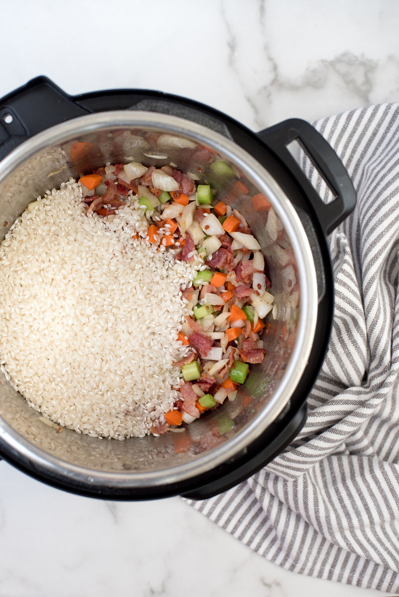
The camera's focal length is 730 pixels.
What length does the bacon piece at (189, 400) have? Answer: about 2.8 cm
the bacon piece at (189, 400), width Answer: about 1.1 cm
